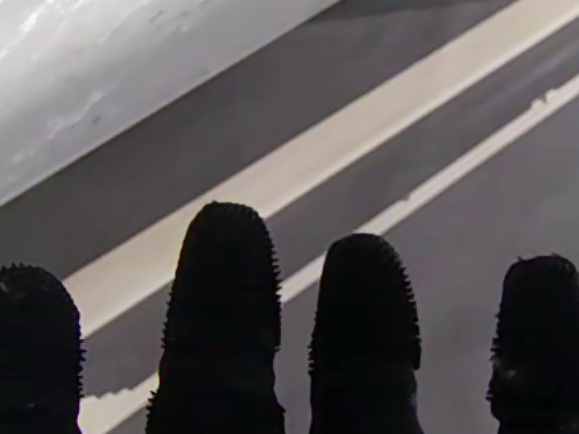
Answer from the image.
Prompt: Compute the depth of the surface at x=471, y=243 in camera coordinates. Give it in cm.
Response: 58.7 cm

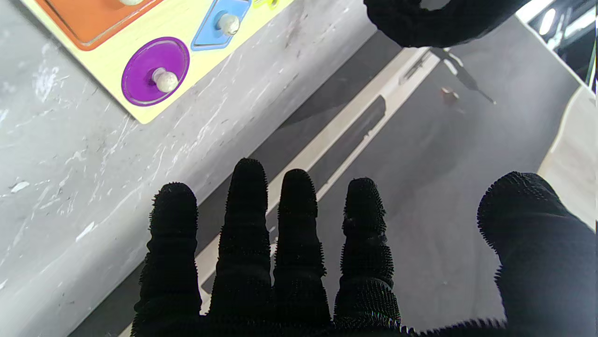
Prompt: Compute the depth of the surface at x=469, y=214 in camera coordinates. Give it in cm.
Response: 63.1 cm

